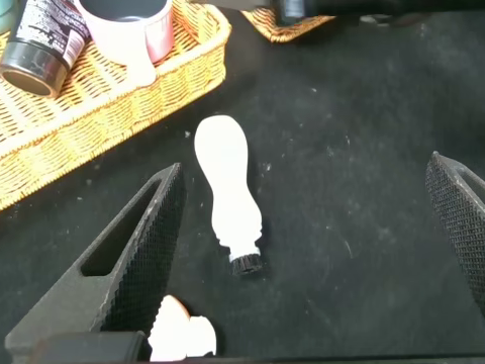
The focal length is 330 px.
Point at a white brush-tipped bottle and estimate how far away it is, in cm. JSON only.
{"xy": [219, 140], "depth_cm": 30.6}
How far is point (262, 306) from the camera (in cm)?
28.3
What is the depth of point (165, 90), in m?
0.315
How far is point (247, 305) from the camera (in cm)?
28.1
